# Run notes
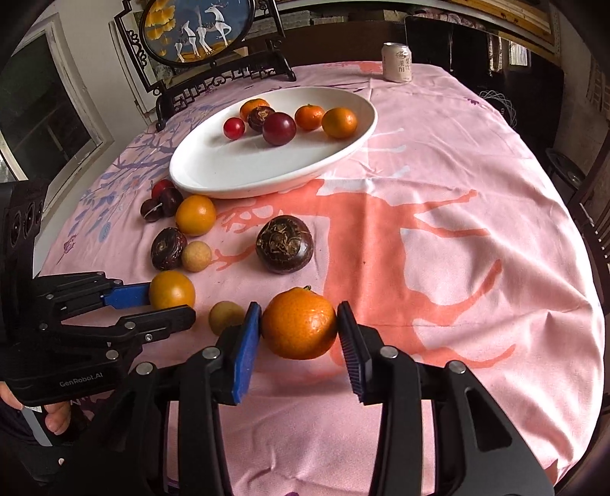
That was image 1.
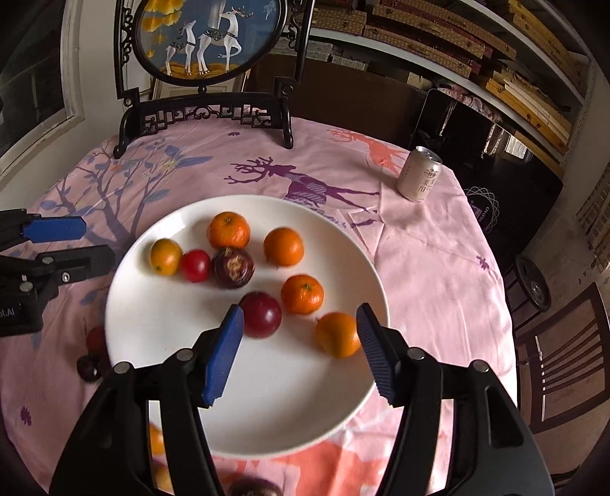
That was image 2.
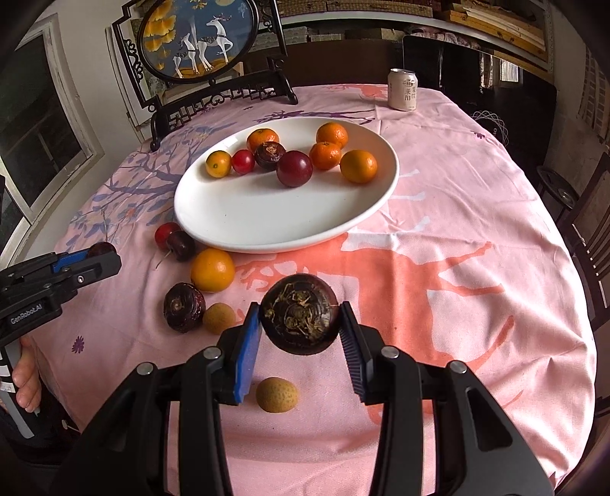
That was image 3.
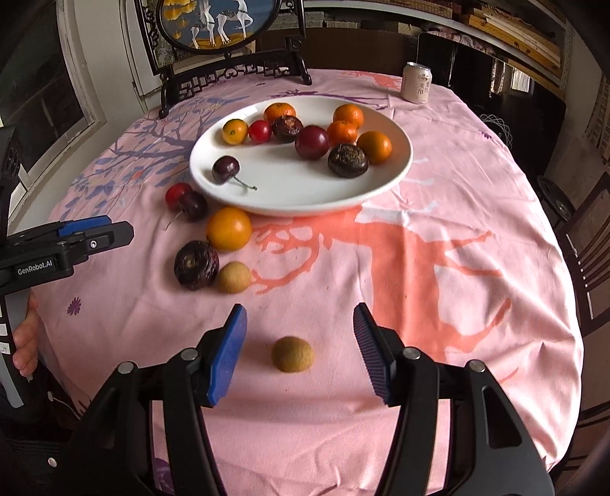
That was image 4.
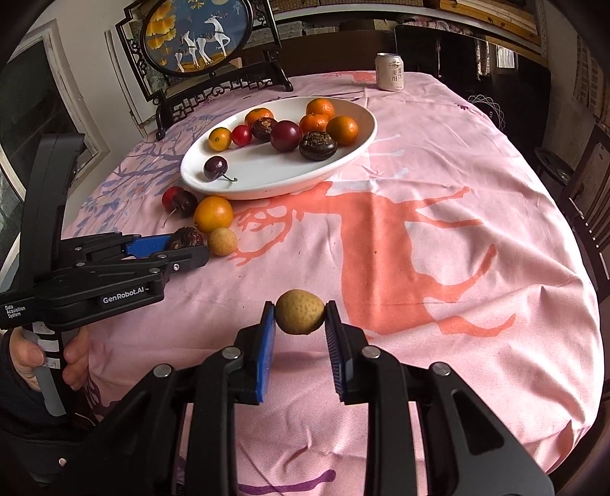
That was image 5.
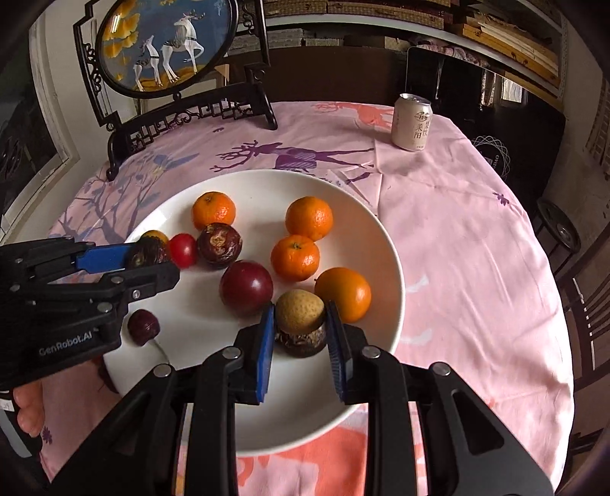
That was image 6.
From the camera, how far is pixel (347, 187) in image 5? roughly 22.1 cm
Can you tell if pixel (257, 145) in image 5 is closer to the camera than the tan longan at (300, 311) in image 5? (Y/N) N
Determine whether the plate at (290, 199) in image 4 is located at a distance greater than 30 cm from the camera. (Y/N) N
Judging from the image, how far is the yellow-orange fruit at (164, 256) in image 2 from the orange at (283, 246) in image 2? roughly 11.3 cm
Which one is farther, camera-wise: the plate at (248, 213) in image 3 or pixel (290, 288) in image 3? the plate at (248, 213) in image 3
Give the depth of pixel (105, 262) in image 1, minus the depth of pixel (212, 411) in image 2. 7.5 cm
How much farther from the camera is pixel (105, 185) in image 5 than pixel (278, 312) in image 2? 22.7 cm
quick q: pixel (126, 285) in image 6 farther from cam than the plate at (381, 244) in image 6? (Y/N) N
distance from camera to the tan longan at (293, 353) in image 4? roughly 12.6 cm
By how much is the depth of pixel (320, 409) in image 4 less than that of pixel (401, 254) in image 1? 3.2 cm
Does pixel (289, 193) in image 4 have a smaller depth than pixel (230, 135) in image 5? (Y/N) Y
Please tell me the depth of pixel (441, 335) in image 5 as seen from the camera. roughly 10.8 cm
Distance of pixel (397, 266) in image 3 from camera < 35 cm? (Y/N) Y
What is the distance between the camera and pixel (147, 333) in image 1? roughly 10.9 cm
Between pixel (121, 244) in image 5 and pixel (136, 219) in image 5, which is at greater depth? pixel (136, 219) in image 5
